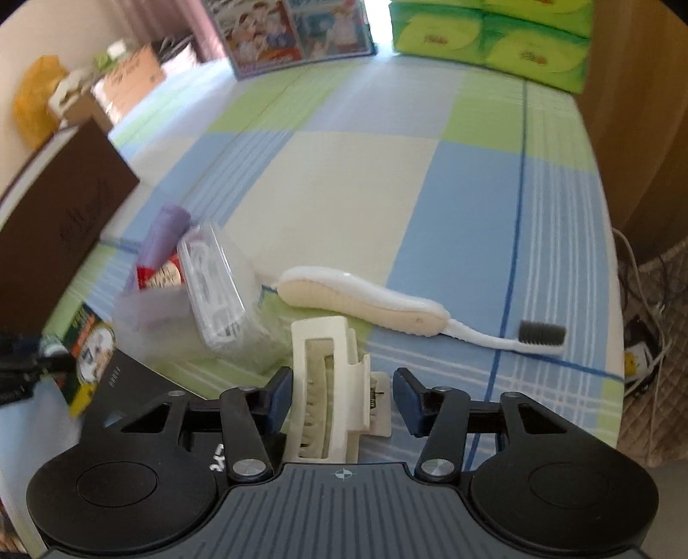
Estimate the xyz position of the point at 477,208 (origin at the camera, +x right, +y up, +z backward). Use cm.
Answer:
(9.7, 6.4, -21.2)

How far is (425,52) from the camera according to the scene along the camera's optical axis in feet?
1.08

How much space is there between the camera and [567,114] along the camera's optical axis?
0.24m

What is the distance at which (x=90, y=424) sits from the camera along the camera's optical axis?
14.5 cm

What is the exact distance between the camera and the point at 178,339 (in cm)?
19.0

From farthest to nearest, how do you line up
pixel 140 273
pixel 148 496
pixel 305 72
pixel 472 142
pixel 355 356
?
1. pixel 305 72
2. pixel 472 142
3. pixel 140 273
4. pixel 355 356
5. pixel 148 496

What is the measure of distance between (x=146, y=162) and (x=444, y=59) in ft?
1.41

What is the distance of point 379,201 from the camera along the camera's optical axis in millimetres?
232

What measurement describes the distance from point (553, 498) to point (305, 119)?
0.36 meters

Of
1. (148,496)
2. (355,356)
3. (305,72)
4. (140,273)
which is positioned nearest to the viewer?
(148,496)

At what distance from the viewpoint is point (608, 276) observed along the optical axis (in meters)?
0.17

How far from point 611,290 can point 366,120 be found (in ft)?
0.86

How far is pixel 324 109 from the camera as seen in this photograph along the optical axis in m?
0.31

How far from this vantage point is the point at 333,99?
318 mm

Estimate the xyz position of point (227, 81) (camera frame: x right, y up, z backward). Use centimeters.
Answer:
(-19.5, 36.5, -42.8)

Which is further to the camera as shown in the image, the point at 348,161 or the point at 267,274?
the point at 348,161

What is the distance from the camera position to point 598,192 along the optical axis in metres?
0.20

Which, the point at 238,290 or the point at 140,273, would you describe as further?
the point at 140,273

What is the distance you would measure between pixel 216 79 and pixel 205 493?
24.45 inches

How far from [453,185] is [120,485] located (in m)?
0.25

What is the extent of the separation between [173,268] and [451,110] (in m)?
0.29

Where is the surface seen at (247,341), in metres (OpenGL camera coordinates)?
(-0.047, -0.022, -0.155)

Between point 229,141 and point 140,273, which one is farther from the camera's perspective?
point 229,141
